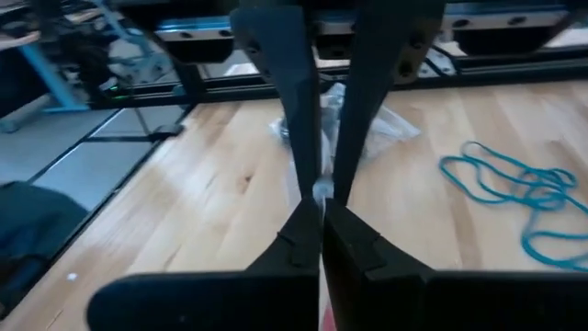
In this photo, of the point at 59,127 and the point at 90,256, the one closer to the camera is the point at 90,256.
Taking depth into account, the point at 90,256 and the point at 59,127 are 256.1 cm apart.
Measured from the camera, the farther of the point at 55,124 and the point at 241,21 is the point at 55,124.
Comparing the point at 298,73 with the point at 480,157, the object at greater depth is the point at 480,157.
